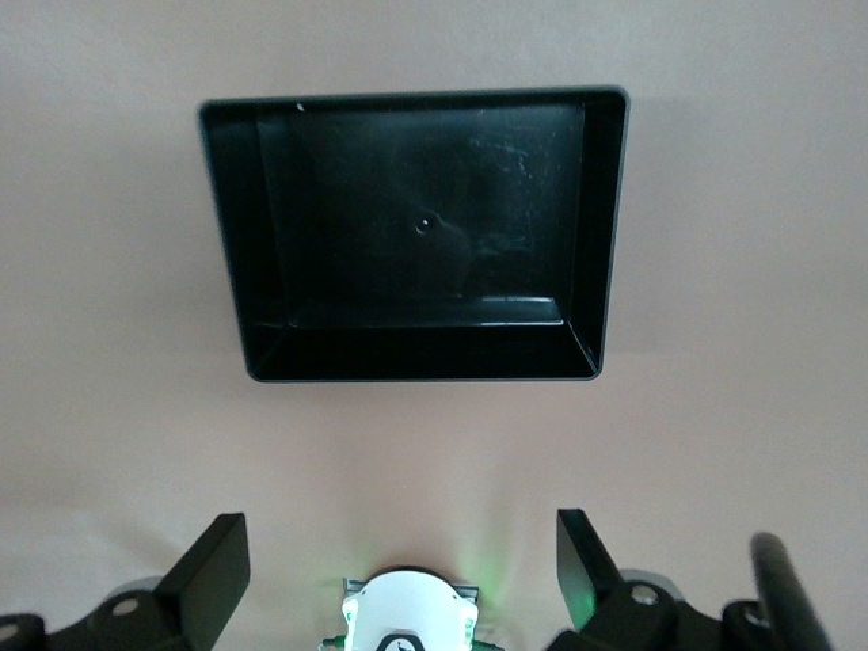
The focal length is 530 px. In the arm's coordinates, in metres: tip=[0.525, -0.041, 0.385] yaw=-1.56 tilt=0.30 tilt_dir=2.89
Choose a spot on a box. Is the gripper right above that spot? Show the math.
Box: pixel (421, 360)
Spot straight below the gripper: (452, 233)
Error right in the picture ~ -0.028 m
Error up in the picture ~ -0.109 m
Picture right, in the arm's axes = (cos(yaw), sin(yaw)) = (cos(-1.56), sin(-1.56)) = (0.011, -1.000)
Picture up, in the arm's axes = (-sin(yaw), cos(yaw)) = (1.000, 0.011)
Move = error right * picture right + error up * picture up = -0.028 * (0.011, -1.000) + (-0.109) * (1.000, 0.011) = (-0.109, 0.027) m
New position = tip + move = (0.525, -0.041) + (-0.109, 0.027) = (0.416, -0.014) m
Distance to move = sqrt((-0.109)**2 + 0.027**2) = 0.112 m
Lined up (within 0.02 m)? 0.112 >= 0.02, so no
